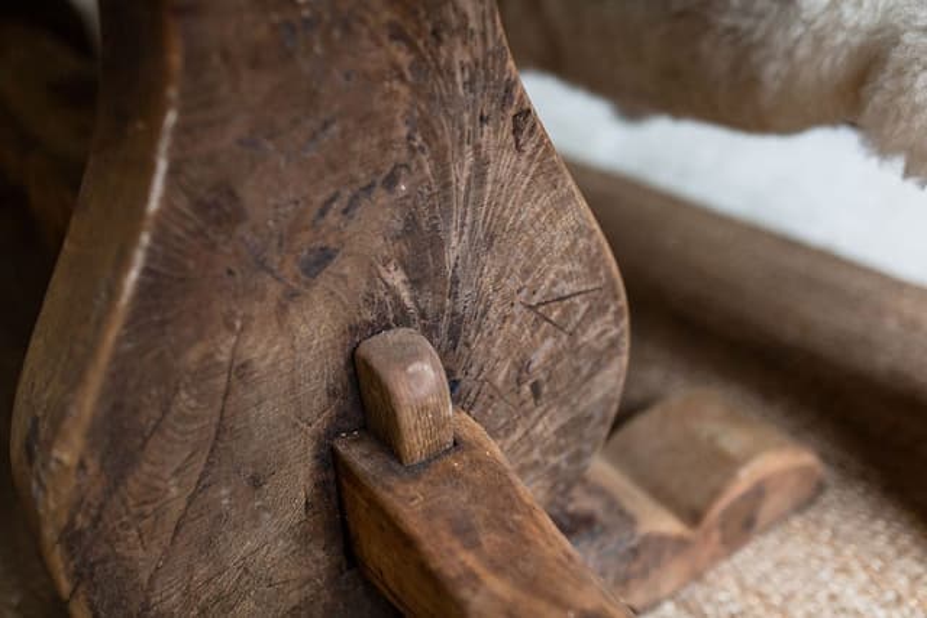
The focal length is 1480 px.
The wooden block at pixel <682, 492> is how far from the camera?
A. 4666 millimeters B. 2215 millimeters C. 1052 millimeters D. 9828 millimeters
=> C.
If I'm looking through this camera, how far away is the wooden peg at pixel <404, 394>?
A. 188 millimeters B. 385 millimeters C. 785 millimeters
=> C.
How much distance separates the camera from the spot at pixel <23, 242>?
A. 1397 millimeters B. 3564 millimeters C. 2232 millimeters
=> A.
The wooden block at pixel <682, 492> and the wooden peg at pixel <404, 394>: distance?
A. 533 millimeters B. 337 millimeters
=> B.
The spot at pixel <187, 513> — depth?
A. 782 millimeters B. 394 millimeters
=> A.
